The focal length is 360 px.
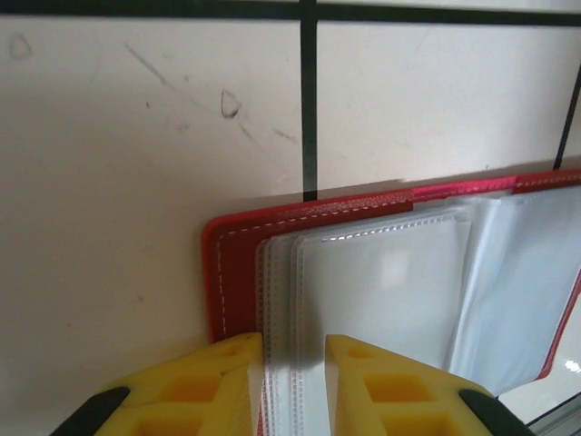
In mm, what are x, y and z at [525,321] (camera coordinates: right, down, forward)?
(97, 41, 146)

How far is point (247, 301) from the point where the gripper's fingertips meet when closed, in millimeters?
19

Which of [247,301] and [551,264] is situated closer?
[247,301]

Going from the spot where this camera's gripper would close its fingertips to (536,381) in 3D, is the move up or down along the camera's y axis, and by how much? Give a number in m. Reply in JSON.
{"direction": "down", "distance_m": 0.051}

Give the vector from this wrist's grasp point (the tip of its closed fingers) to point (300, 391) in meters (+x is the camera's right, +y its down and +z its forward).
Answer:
(0.002, 0.016, 0.010)

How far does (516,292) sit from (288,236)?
103 mm

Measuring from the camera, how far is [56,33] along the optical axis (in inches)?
2.28

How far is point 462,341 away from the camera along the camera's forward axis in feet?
0.42

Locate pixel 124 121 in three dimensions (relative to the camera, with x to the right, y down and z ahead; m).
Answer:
(-0.030, -0.018, 0.066)

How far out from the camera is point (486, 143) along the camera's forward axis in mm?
108

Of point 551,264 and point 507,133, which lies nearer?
point 507,133

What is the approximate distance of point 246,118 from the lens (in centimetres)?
7.6

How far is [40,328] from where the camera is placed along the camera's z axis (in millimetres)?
73

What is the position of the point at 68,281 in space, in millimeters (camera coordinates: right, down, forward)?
(-44, 12, 72)

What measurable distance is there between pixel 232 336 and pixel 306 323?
20 mm

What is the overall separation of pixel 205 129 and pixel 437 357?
0.357ft

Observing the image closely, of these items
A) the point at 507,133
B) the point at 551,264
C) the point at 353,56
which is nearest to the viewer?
the point at 353,56

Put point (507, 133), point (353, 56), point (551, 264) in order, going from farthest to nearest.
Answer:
1. point (551, 264)
2. point (507, 133)
3. point (353, 56)

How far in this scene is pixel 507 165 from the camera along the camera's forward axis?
11.6cm

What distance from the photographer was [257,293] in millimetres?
88

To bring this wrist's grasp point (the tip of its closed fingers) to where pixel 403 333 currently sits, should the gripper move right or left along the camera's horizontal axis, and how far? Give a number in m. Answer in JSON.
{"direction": "right", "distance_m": 0.035}

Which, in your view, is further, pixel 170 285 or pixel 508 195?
pixel 508 195

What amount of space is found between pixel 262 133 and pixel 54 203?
0.04 meters

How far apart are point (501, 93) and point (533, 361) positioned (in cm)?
12.8

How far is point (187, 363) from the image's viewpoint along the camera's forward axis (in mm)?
73

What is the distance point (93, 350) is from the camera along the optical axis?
0.259 feet
